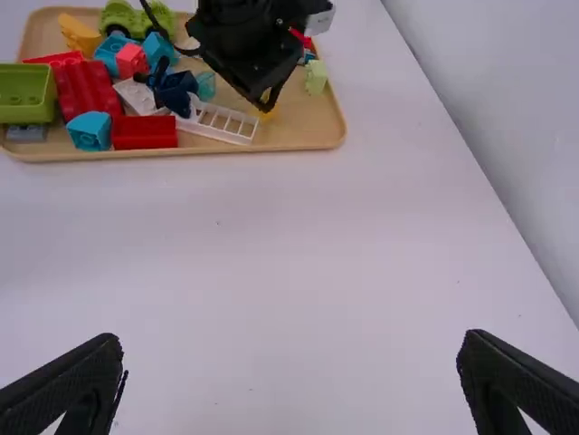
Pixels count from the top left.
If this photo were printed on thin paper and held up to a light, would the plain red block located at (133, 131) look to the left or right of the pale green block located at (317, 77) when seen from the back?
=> Right
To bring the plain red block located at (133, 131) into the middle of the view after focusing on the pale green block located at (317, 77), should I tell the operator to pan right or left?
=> Left
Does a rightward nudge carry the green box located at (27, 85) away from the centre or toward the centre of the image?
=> Toward the centre
